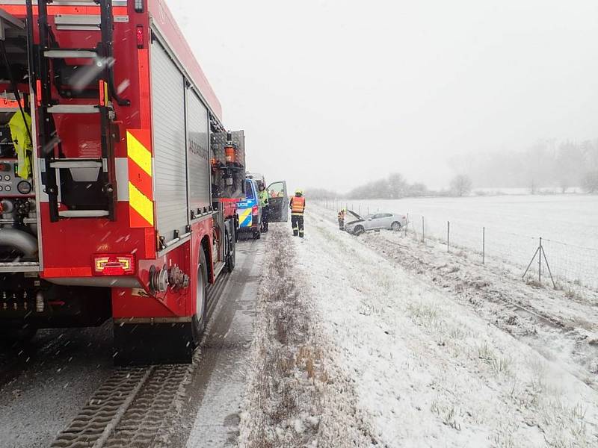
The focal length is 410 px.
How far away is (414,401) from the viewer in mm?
4164

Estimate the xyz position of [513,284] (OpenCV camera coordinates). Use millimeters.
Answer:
(5643, 1580, 10789)

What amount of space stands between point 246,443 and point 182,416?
0.74 metres

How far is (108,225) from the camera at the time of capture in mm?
3086

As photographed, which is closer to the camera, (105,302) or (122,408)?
(122,408)

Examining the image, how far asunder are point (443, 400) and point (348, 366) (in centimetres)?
103

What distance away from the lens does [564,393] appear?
203 inches

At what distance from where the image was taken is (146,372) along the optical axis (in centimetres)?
430

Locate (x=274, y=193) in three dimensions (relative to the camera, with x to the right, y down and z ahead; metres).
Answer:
(-1.25, -1.56, 21.11)

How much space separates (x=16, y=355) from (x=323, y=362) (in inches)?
142

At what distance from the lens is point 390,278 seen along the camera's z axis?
35.8ft

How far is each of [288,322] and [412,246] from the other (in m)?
12.6

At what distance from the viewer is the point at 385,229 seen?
886 inches

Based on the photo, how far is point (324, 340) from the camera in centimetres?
518

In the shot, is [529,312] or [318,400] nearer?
[318,400]

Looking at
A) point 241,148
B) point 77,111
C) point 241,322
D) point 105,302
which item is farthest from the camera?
point 241,148

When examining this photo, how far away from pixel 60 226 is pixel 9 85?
1157mm

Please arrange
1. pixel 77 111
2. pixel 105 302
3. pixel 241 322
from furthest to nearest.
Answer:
pixel 241 322 > pixel 105 302 > pixel 77 111

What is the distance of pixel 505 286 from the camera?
10469 millimetres

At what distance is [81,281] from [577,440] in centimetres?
476

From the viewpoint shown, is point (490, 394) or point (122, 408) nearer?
point (122, 408)

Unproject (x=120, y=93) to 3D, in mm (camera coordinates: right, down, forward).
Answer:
(-1319, -965, 3041)

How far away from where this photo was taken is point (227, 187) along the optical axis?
7734 mm
